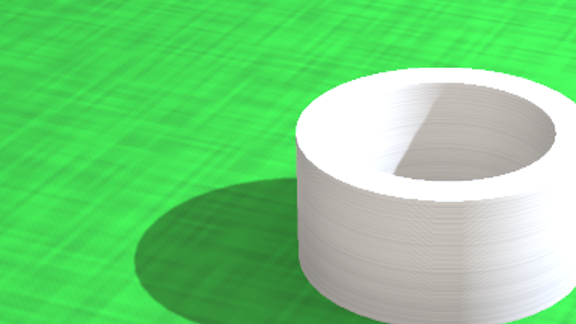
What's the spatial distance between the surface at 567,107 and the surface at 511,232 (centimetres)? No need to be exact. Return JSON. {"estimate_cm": 7}
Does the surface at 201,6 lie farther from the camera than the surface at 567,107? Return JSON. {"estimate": true}
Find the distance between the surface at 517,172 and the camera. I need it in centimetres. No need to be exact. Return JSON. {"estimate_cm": 57}
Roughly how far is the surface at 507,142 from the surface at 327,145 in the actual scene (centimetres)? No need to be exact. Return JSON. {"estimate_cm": 8}
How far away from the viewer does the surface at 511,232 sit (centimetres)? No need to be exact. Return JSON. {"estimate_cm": 57}
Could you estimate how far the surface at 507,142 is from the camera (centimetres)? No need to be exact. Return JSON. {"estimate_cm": 64}
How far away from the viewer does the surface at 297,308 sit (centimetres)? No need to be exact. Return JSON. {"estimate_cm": 60}
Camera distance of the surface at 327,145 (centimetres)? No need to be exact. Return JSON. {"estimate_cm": 60}
